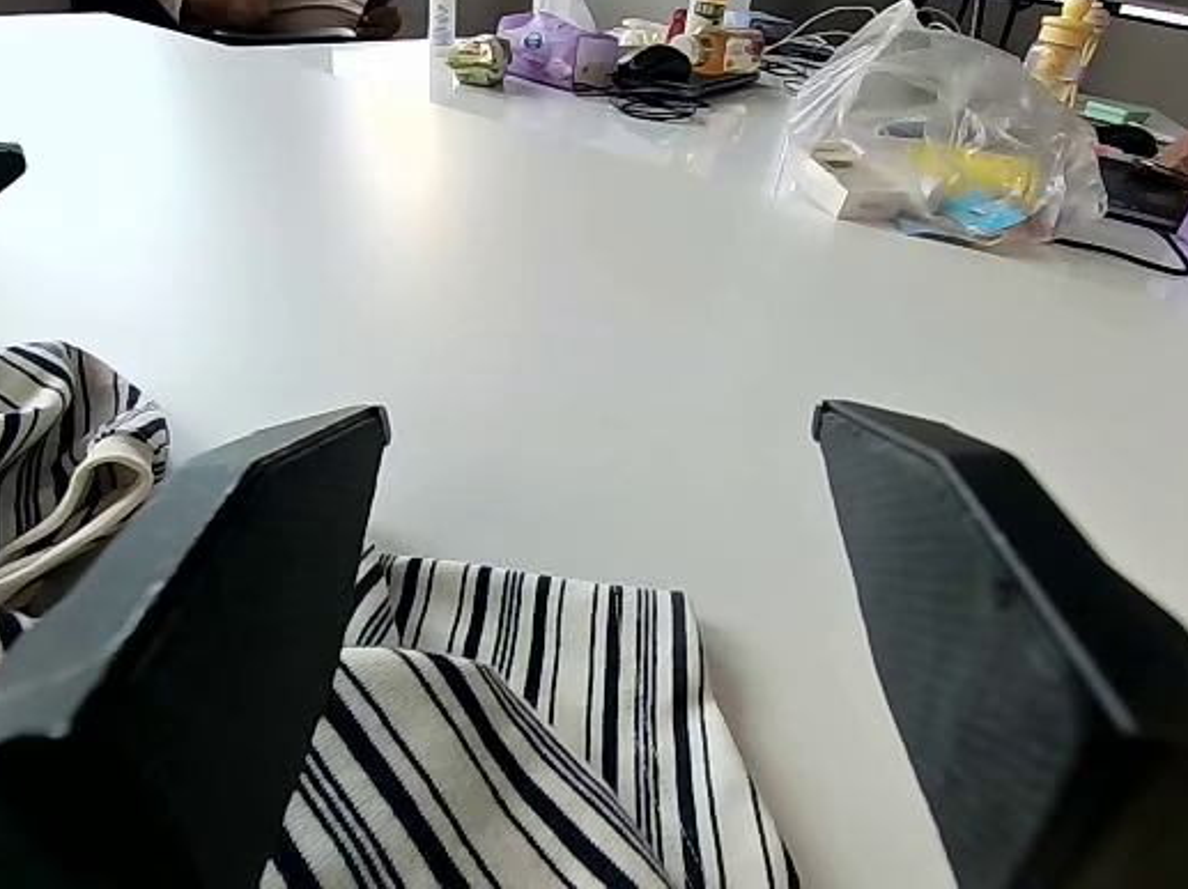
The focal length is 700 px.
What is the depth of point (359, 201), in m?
0.428
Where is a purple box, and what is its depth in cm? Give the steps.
Location: (559, 56)
Edges: (498, 36), (614, 67)
Span in pixels = sqrt((614 - 498)^2 + (67 - 36)^2) = 120 px
Physical span ≈ 14.4 cm
Distance = focal length * physical span / span in pixels = 700 * 14.4 / 120 = 84.0 cm
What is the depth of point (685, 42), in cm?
98.2
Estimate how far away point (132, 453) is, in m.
0.187
